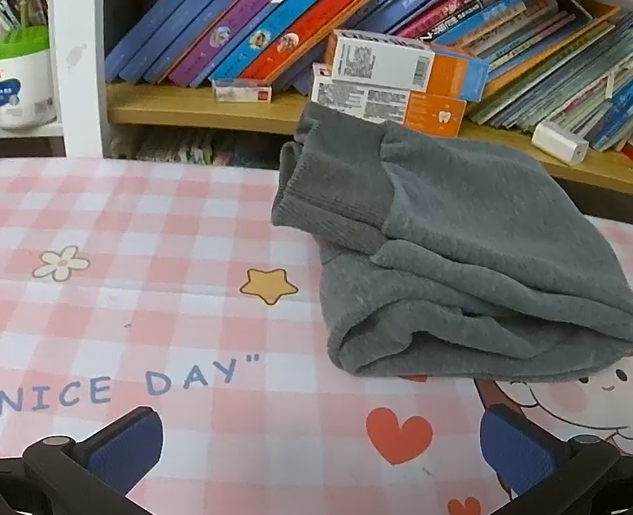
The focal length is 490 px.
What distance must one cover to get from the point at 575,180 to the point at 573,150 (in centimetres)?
3.8

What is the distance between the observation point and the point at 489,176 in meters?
0.31

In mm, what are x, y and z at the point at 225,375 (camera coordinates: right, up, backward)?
(-47, -60, -245)

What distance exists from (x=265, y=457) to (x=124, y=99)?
36.3 cm

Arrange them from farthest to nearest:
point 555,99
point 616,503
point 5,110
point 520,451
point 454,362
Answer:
point 555,99 → point 5,110 → point 454,362 → point 520,451 → point 616,503

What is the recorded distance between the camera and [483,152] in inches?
13.12

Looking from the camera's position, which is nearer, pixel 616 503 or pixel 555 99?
pixel 616 503

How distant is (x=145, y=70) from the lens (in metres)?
0.45

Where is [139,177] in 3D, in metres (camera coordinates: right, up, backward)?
(-0.149, 0.068, -0.392)

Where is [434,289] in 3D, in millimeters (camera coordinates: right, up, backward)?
(56, -15, -228)

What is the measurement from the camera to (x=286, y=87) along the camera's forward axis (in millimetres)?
475

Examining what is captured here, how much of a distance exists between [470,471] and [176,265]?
215 mm

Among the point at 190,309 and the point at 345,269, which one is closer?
the point at 345,269

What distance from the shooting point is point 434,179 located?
0.965 feet

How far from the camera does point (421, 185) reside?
0.933 feet

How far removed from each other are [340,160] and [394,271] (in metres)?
0.07

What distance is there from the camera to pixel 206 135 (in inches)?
19.74

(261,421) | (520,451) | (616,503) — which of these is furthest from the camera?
(261,421)

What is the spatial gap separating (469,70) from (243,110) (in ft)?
0.69

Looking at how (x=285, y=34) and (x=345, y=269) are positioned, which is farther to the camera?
(x=285, y=34)

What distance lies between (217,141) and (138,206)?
0.560ft

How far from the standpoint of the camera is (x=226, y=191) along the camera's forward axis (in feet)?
1.28

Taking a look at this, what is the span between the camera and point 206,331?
0.875 feet
